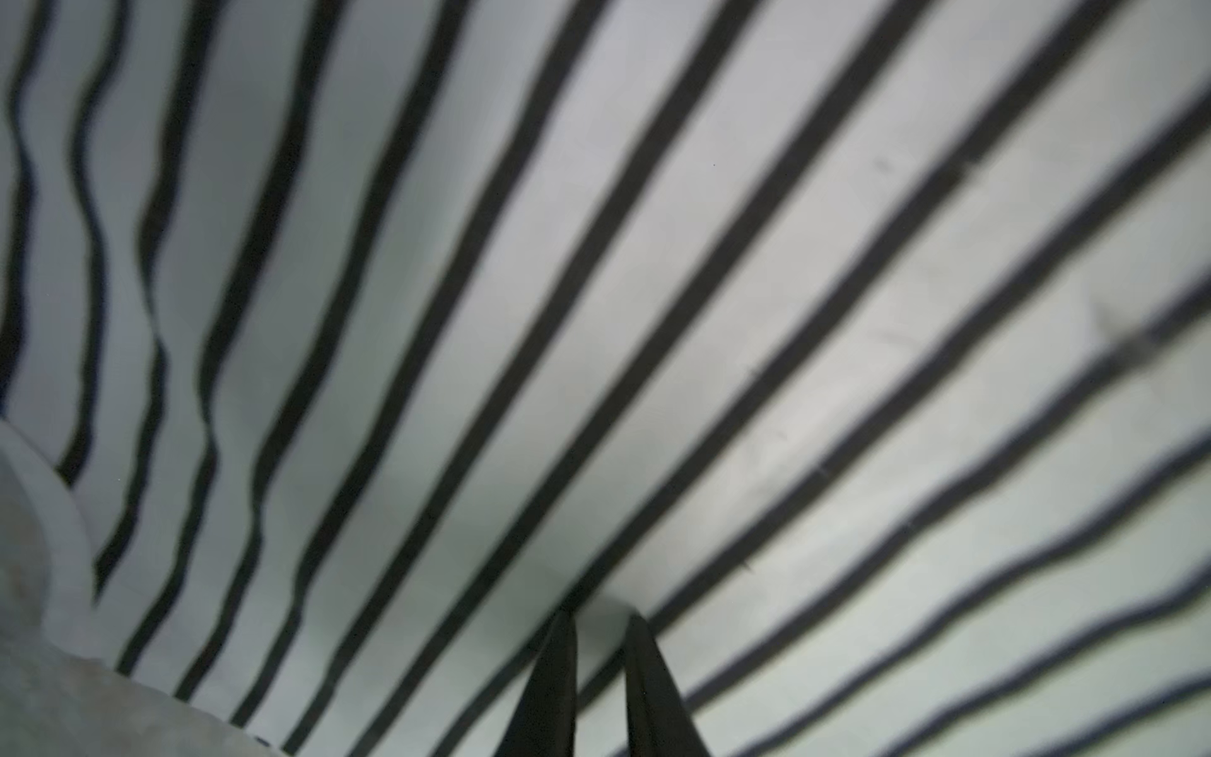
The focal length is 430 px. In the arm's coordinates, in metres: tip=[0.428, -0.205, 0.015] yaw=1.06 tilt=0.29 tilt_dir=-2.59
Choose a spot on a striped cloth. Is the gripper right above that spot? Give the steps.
Striped cloth: pixel (704, 313)
Where the gripper would land: (601, 608)
Offset right in the picture ≈ 0.019 m
Offset up in the picture ≈ 0.066 m
Picture right, in the arm's axes = (cos(yaw), sin(yaw)) = (cos(1.06), sin(1.06)) = (0.489, 0.872)
Picture up, in the arm's axes = (-sin(yaw), cos(yaw)) = (-0.872, 0.489)
Move = offset right × picture right + offset up × picture up = 0.019 × (0.489, 0.872) + 0.066 × (-0.872, 0.489) = (-0.048, 0.049) m
New position = tip + move = (0.428, -0.205) + (-0.048, 0.049) = (0.380, -0.156) m
Length of the move = √((-0.048)² + 0.049²) = 0.069 m
Lined up (within 0.02 m)? 0.069 ≥ 0.02, so no
